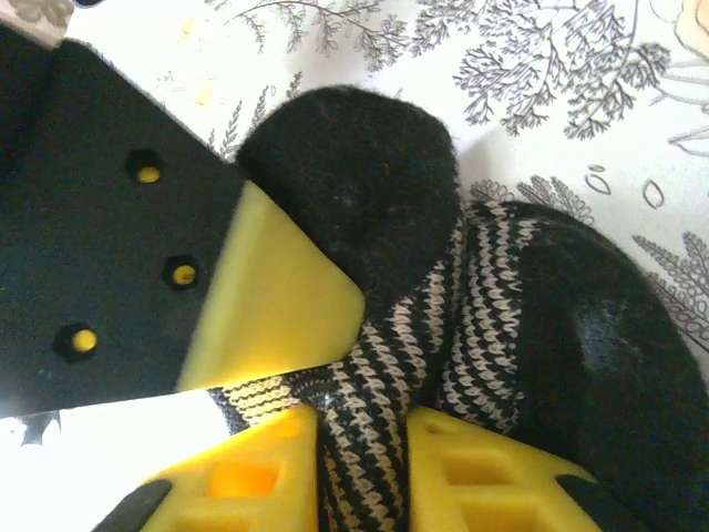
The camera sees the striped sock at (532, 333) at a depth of 0.076 meters.
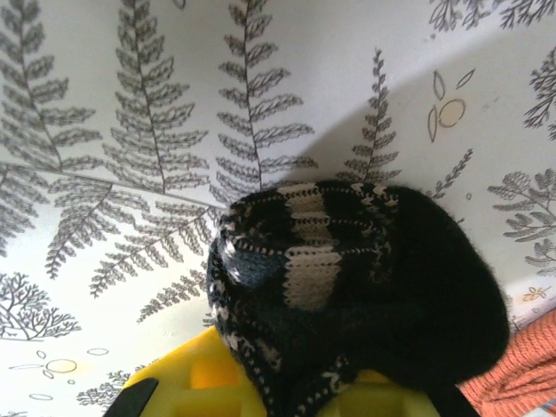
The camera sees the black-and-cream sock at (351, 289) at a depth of 0.085 meters.
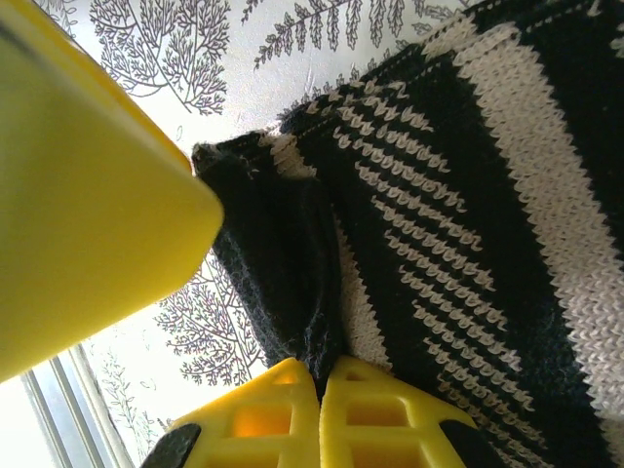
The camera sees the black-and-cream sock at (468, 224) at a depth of 0.071 meters.
